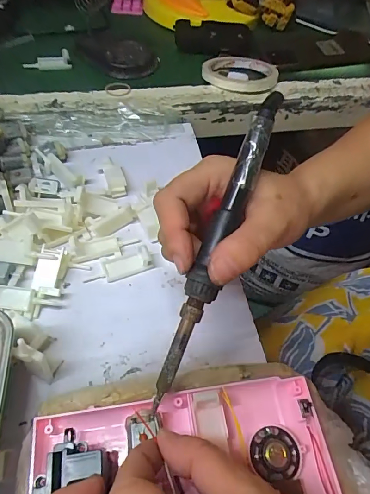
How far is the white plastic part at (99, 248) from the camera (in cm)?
30.6
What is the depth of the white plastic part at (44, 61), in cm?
45.7
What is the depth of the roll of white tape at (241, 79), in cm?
46.0
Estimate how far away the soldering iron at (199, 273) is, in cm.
20.9
